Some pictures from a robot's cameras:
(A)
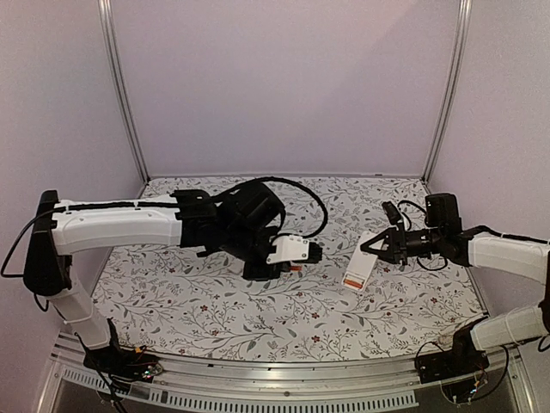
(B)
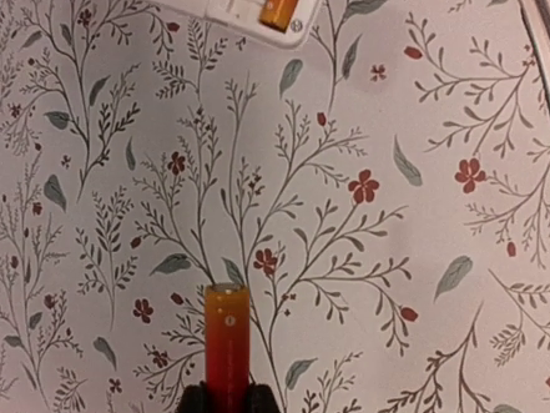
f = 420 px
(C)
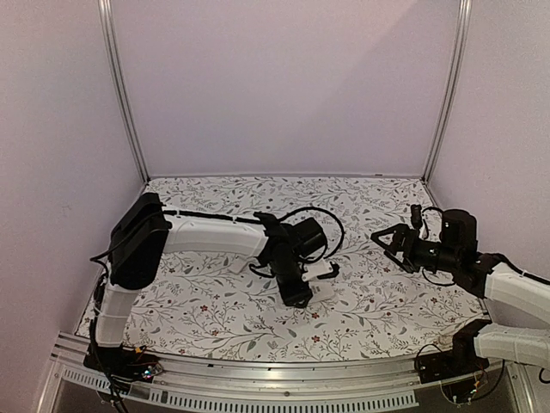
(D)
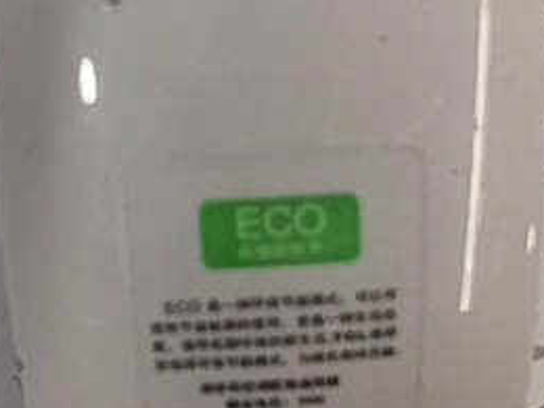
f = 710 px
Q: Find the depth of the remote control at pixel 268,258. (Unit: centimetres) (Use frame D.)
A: 6.6 cm
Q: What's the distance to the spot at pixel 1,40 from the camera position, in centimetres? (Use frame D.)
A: 6.1 cm
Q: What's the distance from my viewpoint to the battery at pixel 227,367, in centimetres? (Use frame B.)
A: 9.0 cm
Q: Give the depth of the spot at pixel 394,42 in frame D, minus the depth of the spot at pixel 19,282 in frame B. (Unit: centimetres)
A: -25.5 cm
